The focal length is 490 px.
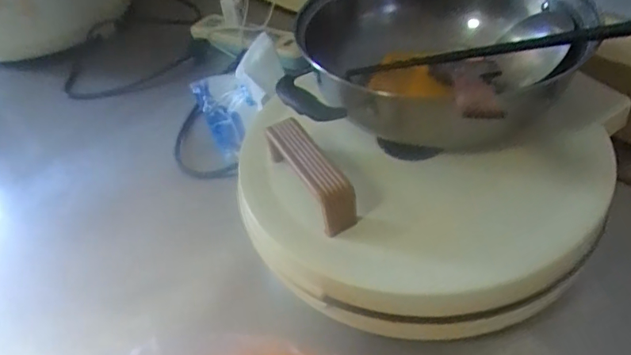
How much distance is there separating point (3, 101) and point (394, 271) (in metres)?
0.944

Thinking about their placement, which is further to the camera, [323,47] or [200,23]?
[200,23]

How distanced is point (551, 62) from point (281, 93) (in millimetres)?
259

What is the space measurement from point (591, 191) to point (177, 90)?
1.835 ft

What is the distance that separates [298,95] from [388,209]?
0.122 meters

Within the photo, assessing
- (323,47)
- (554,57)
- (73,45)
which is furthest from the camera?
(73,45)

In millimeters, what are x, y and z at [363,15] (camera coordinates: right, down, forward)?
(53, -178, 537)

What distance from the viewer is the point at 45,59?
2.822 feet

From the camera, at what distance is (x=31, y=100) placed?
92.5cm

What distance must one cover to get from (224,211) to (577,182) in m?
0.365

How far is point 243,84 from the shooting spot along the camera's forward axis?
2.191 ft

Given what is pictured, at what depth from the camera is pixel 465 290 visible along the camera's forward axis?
1.179 feet

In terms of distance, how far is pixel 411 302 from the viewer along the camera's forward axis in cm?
36.5

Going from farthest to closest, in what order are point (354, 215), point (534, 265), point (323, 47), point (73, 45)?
point (73, 45)
point (323, 47)
point (354, 215)
point (534, 265)

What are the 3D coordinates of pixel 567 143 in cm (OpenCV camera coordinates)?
(22.4, -3.1, 43.3)

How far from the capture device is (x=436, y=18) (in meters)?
0.561

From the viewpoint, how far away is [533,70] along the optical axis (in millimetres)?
461

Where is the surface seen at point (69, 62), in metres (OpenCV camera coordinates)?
(-0.422, -0.196, 0.839)

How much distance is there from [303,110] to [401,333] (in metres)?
0.197

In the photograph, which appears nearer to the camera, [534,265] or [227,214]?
[534,265]

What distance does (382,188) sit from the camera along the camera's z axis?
433mm

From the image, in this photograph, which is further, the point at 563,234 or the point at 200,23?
the point at 200,23

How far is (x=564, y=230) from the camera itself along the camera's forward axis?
382mm
